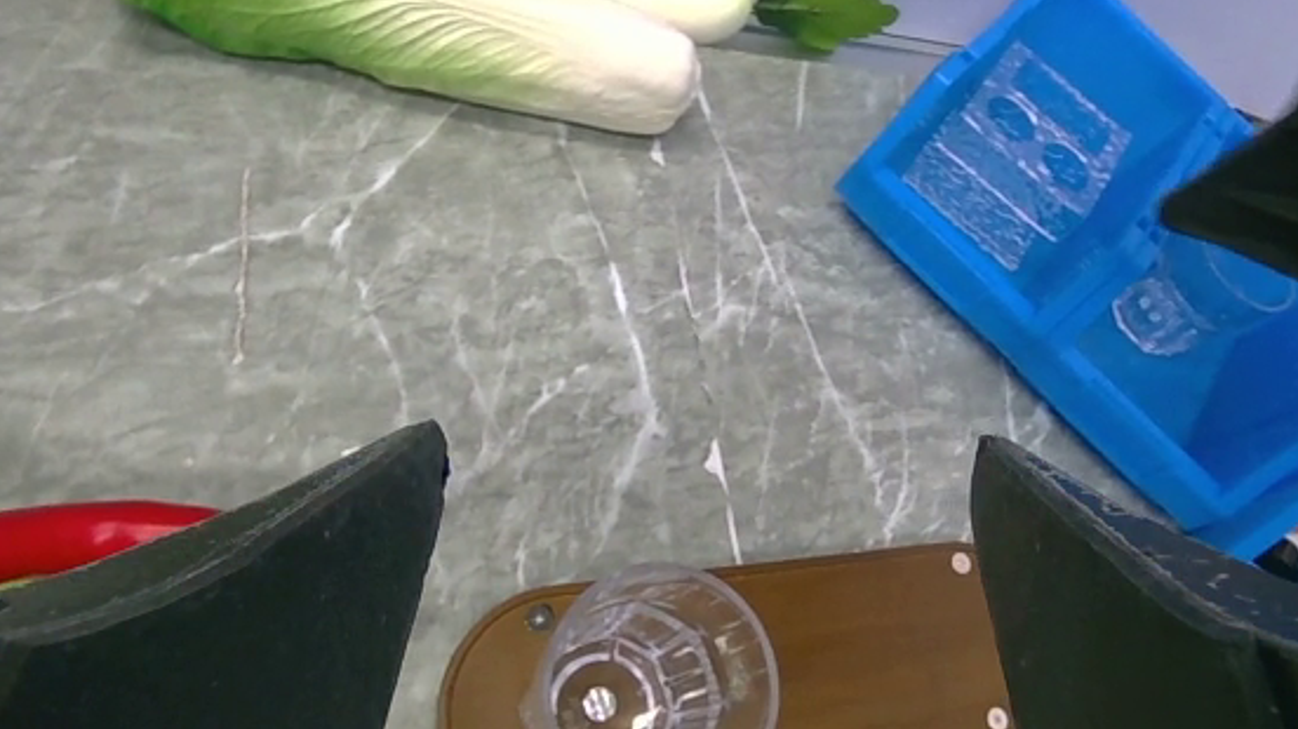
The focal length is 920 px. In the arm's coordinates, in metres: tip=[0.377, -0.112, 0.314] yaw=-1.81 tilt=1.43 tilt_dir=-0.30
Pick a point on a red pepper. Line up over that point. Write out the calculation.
Red pepper: at (36, 539)
Spot straight below the gripper: (461, 706)
Error right in the picture ≈ -0.137 m
Error up in the picture ≈ 0.022 m
Picture right, in the arm's axes = (cos(yaw), sin(yaw)) = (cos(-1.81), sin(-1.81)) = (-0.237, -0.972)
Picture up, in the arm's axes = (-sin(yaw), cos(yaw)) = (0.972, -0.237)
Move = error right × picture right + error up × picture up = -0.137 × (-0.237, -0.972) + 0.022 × (0.972, -0.237) = (0.054, 0.128) m
Target = tip + move = (0.377, -0.112) + (0.054, 0.128) = (0.431, 0.016) m
Distance to move = √(0.054² + 0.128²) = 0.139 m
Lined up before moving (within 0.02 m)? 0.139 ≥ 0.02, so no
